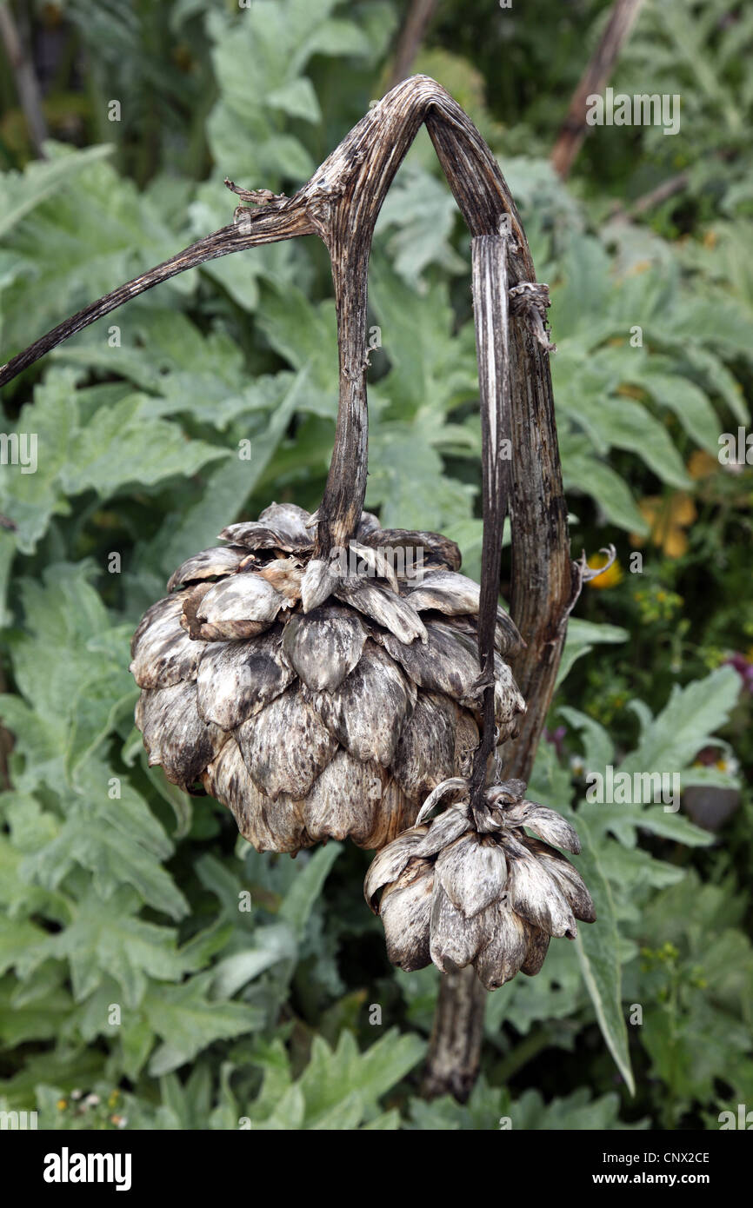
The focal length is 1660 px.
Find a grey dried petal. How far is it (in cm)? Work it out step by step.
Position in the image: (254, 805)
Opposite edges: (213, 761), (296, 851)
Apparent span = √((296 - 213)² + (851 - 761)²) = 122 px
Physical span ≈ 3.3 cm
Depth = focal length · physical span / apparent span = 1660 · 3.3 / 122 = 44.9 cm
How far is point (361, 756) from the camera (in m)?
0.431
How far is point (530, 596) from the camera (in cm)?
53.6
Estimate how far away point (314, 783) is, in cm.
43.5
